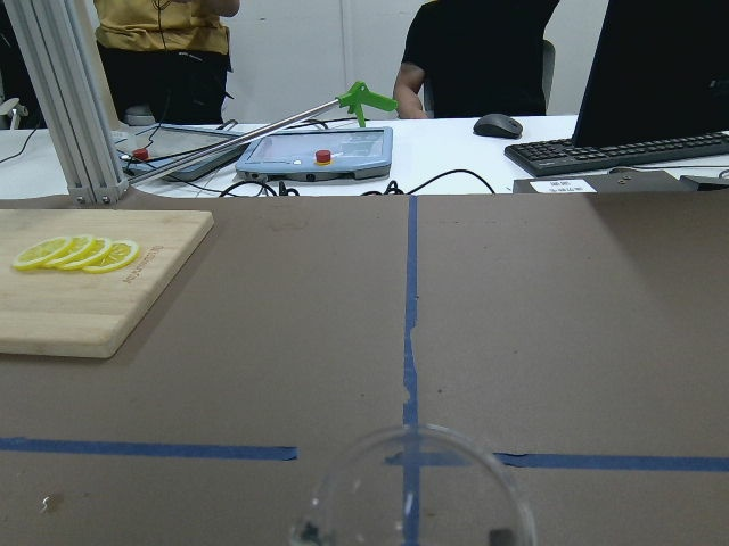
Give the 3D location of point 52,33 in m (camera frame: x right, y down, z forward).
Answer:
(-0.335, -0.255, 0.562)

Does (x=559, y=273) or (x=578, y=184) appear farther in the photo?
(x=578, y=184)

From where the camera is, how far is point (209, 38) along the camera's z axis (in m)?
1.621

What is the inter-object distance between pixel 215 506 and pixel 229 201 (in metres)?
0.437

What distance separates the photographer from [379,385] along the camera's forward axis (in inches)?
15.03

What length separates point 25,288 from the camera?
48.0 cm

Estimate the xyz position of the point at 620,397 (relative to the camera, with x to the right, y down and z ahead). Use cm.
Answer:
(17.5, 8.7, 36.2)

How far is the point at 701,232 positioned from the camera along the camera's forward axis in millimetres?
550

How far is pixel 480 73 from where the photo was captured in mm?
1550

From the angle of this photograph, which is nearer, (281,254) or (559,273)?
(559,273)

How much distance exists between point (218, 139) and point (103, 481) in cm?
91.4

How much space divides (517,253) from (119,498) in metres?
0.402

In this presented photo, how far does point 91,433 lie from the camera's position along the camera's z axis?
1.162 ft

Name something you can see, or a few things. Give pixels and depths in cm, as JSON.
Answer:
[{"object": "cup", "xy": [416, 496], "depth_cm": 30.2}]

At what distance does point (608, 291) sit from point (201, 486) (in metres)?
0.368

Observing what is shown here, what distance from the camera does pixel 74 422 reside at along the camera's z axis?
0.363 meters

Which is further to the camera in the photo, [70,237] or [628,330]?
[70,237]

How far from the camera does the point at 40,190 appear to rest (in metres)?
1.002
